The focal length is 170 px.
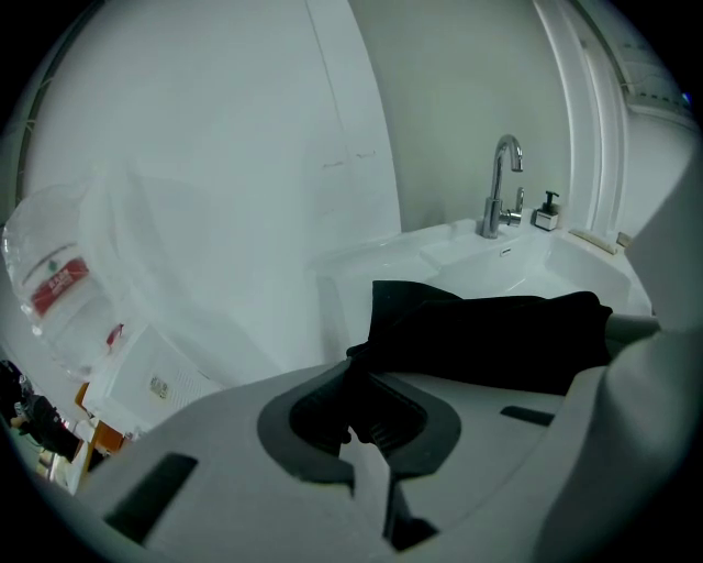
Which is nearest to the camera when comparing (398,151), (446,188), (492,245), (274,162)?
(274,162)

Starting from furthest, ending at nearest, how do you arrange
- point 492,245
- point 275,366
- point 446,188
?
1. point 275,366
2. point 446,188
3. point 492,245

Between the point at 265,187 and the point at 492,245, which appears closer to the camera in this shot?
the point at 265,187

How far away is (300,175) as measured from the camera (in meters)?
0.303

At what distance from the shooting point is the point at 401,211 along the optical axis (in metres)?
0.514

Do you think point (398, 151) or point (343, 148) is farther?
point (398, 151)

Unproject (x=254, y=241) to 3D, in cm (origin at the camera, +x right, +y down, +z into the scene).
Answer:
(-23.2, -9.1, 35.7)

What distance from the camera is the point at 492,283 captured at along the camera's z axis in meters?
0.366

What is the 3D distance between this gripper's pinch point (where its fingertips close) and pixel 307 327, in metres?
0.431

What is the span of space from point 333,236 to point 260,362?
22.73 inches

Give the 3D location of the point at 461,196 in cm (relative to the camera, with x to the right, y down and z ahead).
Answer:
(40.3, -30.5, 50.4)

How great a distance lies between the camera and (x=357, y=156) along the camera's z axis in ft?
0.971

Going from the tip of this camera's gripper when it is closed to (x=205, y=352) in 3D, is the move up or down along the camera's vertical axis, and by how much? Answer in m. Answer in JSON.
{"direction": "down", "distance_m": 0.249}

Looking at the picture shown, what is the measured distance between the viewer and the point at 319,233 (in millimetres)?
368

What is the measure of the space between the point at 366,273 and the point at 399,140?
0.424 meters

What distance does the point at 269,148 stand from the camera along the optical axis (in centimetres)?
26.6

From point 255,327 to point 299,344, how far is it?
159mm

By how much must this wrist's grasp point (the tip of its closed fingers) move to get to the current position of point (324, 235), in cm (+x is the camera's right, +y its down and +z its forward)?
(-7.1, -15.4, 26.3)

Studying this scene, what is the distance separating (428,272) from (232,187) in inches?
18.51

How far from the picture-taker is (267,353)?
0.555 meters

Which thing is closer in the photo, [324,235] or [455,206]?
[324,235]

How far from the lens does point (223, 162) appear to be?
0.853ft

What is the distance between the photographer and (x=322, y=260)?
1.309 ft

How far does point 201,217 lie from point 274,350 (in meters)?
0.481

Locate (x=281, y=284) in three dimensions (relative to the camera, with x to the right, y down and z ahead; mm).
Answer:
(-186, 13, 421)

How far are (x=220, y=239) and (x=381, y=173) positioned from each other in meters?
0.410

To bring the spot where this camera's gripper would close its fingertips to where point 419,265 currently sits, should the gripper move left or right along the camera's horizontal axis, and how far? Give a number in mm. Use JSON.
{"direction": "right", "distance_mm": 145}
